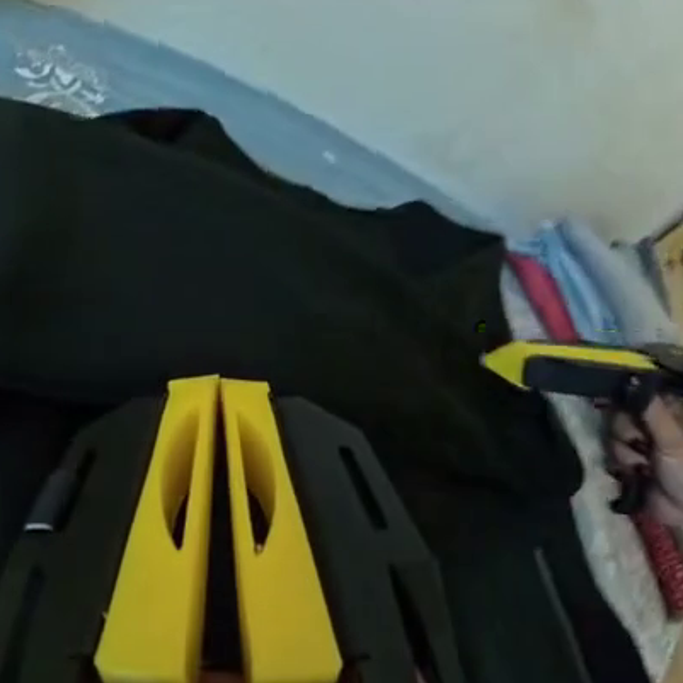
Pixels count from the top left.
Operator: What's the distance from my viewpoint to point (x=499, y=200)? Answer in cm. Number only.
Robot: 121
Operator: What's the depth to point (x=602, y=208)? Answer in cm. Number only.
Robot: 140
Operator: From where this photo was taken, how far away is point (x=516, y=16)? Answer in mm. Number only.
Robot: 778
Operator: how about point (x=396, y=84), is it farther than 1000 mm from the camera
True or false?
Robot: false
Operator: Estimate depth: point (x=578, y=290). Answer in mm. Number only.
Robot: 975
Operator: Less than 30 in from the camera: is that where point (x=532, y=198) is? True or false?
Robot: false
